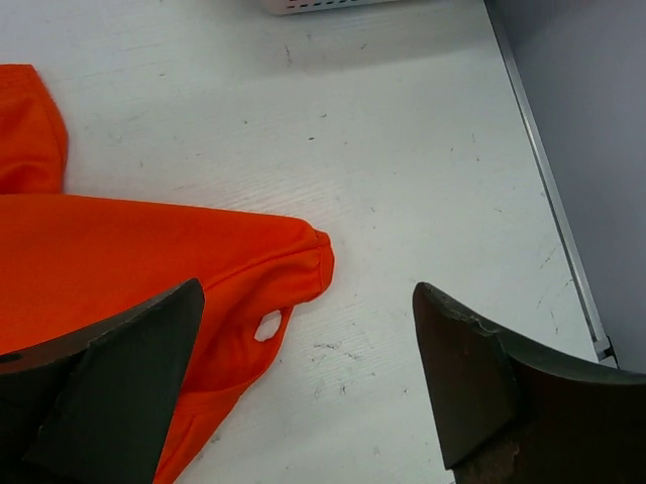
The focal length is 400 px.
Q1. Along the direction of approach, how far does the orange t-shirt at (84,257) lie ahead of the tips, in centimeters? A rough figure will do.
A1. 7 cm forward.

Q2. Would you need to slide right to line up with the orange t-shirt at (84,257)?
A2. No.

